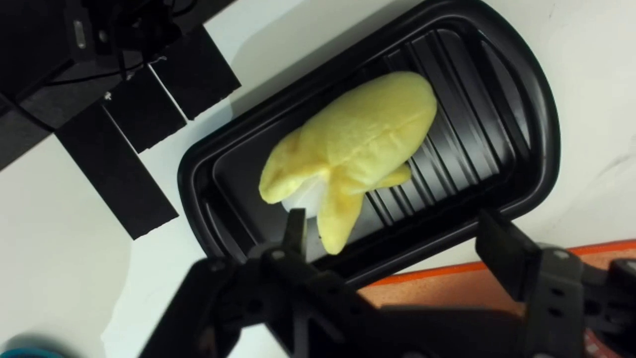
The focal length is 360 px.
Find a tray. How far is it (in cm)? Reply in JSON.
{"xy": [484, 160], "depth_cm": 25.9}
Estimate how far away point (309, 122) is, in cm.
24.4
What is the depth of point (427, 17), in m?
0.216
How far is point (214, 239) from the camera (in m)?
0.273
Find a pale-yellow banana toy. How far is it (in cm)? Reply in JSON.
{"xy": [350, 148], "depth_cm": 22.7}
